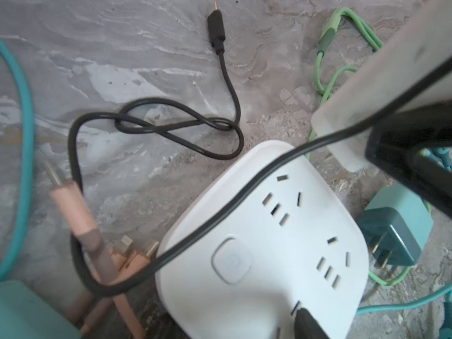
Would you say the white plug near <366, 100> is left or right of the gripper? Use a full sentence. Relative to the gripper, the white plug near <366, 100> is on the right.
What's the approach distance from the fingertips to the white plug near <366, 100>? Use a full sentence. Only counting the approach direction, the white plug near <366, 100> is forward of the fingertip plane by 2.1 centimetres.
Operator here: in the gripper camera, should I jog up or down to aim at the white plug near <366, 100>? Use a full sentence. For the fingers to point right at the white plug near <366, 100>, the wrist-cam view says move up.
